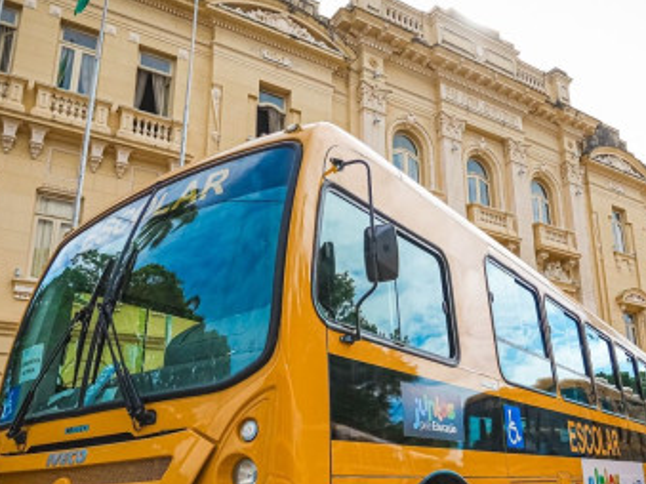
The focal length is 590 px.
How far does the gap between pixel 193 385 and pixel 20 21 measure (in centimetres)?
1615

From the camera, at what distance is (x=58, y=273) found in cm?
444

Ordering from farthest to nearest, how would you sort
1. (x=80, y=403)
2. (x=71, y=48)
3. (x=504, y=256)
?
(x=71, y=48), (x=504, y=256), (x=80, y=403)

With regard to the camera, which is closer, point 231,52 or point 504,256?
point 504,256

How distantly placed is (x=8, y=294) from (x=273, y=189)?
41.4 ft

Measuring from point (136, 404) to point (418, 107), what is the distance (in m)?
20.2

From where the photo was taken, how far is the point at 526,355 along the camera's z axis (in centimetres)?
515

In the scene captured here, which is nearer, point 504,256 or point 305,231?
point 305,231

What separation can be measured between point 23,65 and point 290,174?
1480 centimetres

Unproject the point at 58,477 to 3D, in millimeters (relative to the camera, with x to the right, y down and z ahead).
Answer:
(-1361, 1232, 3133)

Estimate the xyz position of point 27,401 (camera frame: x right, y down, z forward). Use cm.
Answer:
(-172, 95, 363)

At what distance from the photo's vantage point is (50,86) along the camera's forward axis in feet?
51.3

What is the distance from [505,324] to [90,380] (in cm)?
328

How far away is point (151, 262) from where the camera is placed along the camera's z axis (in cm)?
363

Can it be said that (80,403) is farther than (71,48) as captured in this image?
No

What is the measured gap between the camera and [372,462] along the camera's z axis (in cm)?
302

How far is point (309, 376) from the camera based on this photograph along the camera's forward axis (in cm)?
283

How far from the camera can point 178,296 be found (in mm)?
3393

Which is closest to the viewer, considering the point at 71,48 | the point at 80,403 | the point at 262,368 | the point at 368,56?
the point at 262,368

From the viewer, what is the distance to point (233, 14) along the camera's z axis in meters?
18.5

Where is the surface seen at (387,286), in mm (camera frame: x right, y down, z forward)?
(419, 290, 3701)

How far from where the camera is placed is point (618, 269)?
990 inches

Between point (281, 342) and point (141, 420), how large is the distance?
780 mm
